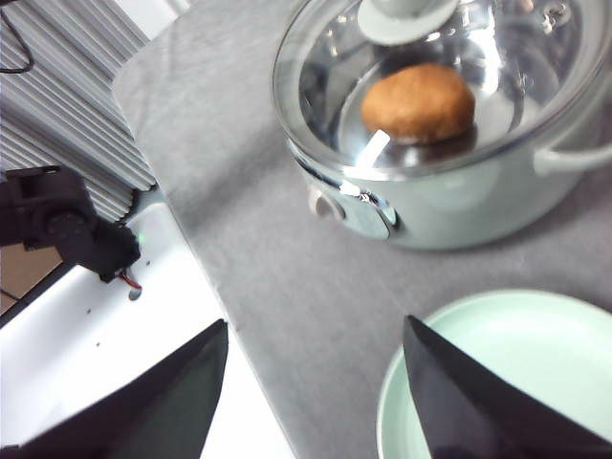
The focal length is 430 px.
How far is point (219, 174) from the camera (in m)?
0.54
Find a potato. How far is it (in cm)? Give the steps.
Pixel: (419, 101)
Opposite edges: (362, 103), (474, 103)
Size in pixels = 474 − 362 = 112 px
Actual size ≈ 9.0 cm
Distance = focal length × actual size / size in pixels = 430 × 9.0 / 112 = 34.6 cm
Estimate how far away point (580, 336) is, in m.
0.30
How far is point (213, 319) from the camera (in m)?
0.45
